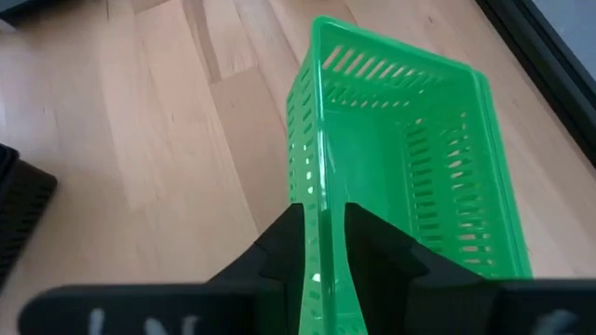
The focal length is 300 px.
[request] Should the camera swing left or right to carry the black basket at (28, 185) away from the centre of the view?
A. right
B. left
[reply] A
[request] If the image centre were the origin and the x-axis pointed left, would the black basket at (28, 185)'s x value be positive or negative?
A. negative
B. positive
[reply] B
